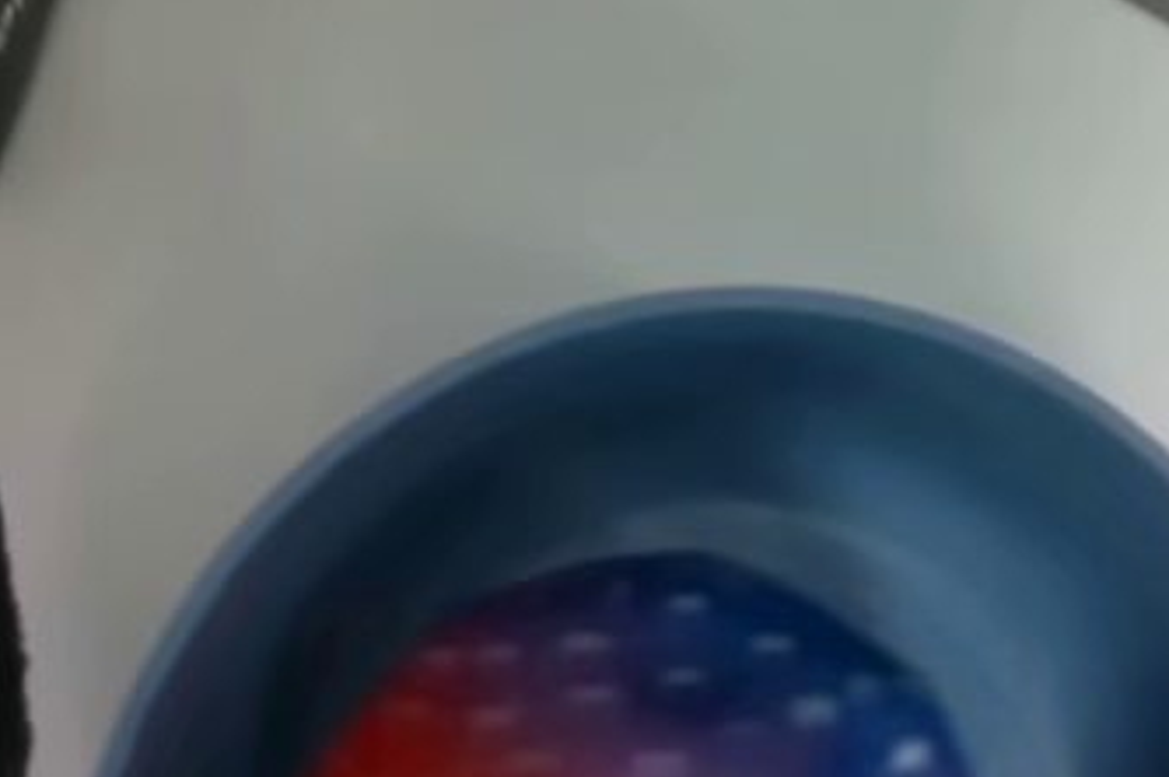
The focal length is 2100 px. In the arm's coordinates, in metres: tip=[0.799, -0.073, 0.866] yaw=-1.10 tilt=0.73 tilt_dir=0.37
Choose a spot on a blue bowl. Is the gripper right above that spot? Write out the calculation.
Blue bowl: pixel (852, 446)
Spot straight below the gripper: (751, 726)
Gap right in the picture: about 0.010 m
Gap up in the picture: about 0.029 m
Picture right, in the arm's axes = (cos(yaw), sin(yaw)) = (cos(-1.10), sin(-1.10)) = (0.454, -0.891)
Picture up, in the arm's axes = (-sin(yaw), cos(yaw)) = (0.891, 0.454)
Move = gap right * picture right + gap up * picture up = 0.010 * (0.454, -0.891) + 0.029 * (0.891, 0.454) = (0.030, 0.004) m
New position = tip + move = (0.799, -0.073) + (0.030, 0.004) = (0.829, -0.069) m
Length of the move = sqrt(0.030^2 + 0.004^2) = 0.030 m
Lined up (within 0.02 m)? 0.030 >= 0.02, so no
